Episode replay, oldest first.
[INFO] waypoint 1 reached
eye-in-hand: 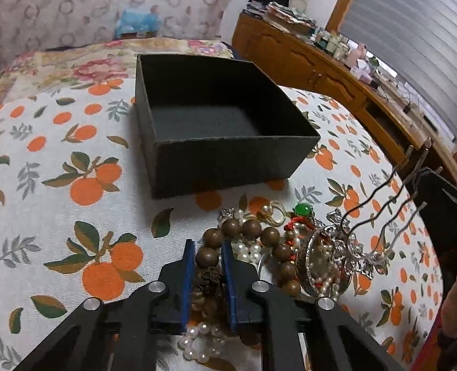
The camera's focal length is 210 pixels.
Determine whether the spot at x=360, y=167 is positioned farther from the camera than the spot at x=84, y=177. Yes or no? Yes.
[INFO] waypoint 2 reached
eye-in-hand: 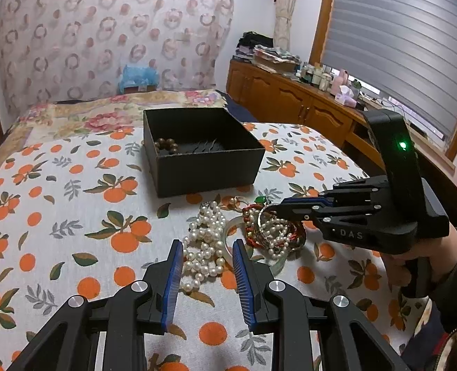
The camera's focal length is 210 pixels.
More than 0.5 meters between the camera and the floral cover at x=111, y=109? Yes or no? Yes.
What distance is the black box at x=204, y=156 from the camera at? 0.217 meters.
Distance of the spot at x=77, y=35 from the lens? 1.146 meters.
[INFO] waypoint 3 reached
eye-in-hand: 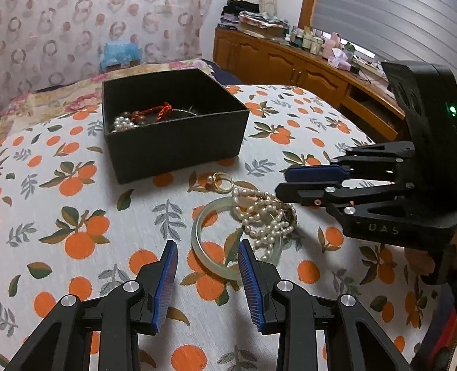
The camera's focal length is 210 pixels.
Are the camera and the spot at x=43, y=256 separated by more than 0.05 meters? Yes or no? Yes.
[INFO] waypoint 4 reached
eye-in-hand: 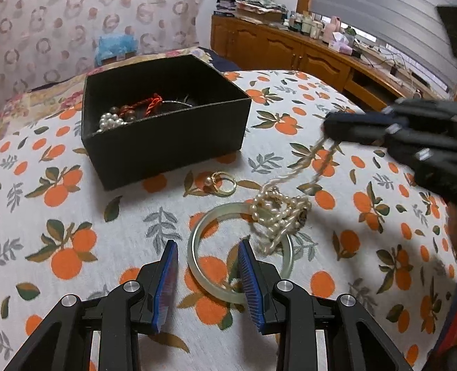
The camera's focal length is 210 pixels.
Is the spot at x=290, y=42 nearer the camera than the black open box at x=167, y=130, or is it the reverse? The black open box at x=167, y=130.
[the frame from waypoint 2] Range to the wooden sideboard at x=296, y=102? 1.506 meters.
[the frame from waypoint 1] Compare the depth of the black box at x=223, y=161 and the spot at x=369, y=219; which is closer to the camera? The black box at x=223, y=161.
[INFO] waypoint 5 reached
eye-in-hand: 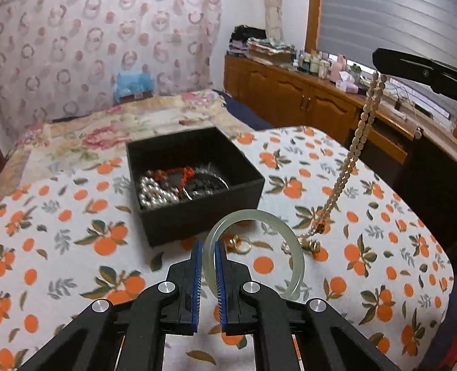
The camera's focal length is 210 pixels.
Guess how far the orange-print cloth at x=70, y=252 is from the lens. 0.179 meters.
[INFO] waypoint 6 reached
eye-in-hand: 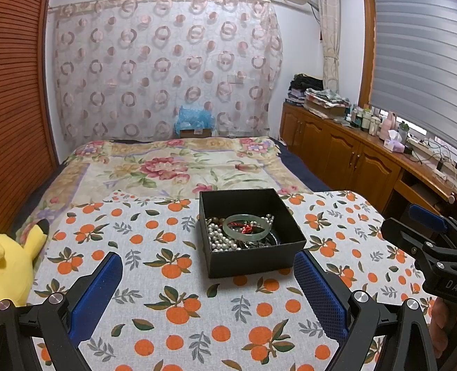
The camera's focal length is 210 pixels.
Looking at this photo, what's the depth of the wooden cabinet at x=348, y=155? 1.430 meters.
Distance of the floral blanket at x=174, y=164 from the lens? 1.151 meters.
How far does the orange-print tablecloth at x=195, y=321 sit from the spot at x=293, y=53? 2.464 meters.
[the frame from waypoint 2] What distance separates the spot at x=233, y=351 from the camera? 0.125 meters.
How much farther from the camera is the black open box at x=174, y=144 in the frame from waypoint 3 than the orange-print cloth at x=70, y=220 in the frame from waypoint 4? 0.045 meters.
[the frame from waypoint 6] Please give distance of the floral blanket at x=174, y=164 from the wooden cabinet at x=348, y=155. 1.246 meters.
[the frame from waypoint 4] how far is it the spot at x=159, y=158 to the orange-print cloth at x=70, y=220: 0.087 meters.
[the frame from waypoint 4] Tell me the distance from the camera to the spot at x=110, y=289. 0.107 meters.
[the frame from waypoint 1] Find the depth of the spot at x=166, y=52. 0.975 meters.
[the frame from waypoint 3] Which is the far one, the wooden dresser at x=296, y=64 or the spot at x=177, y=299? The wooden dresser at x=296, y=64.
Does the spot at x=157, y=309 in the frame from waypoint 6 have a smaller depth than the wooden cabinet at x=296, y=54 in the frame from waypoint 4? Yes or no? Yes.
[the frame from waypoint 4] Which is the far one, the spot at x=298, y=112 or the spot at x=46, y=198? The spot at x=298, y=112.
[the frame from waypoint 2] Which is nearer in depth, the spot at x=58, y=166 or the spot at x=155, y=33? The spot at x=58, y=166.
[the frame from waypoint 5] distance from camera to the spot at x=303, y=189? 0.300 meters.
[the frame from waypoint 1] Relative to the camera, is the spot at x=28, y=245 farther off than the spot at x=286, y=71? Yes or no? No.
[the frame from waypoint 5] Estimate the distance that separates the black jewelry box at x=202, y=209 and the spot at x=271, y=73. 1.715 meters.
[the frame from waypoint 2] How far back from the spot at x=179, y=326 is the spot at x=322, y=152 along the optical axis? 0.290 meters.
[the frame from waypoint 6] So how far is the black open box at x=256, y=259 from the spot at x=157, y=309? 0.137 meters.
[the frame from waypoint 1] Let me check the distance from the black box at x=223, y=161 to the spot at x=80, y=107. 0.168 meters.
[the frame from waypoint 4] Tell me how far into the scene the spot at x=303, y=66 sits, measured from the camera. 1.219 meters.
